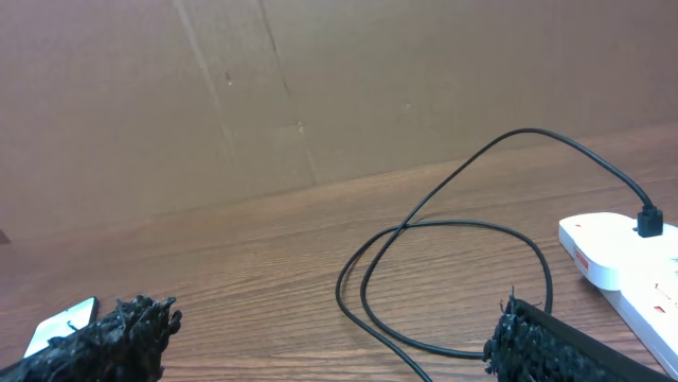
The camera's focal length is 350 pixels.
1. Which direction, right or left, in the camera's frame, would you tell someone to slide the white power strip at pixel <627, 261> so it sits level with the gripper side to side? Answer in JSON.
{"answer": "left"}
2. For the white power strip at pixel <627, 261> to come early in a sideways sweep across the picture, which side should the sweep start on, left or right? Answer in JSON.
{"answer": "right"}
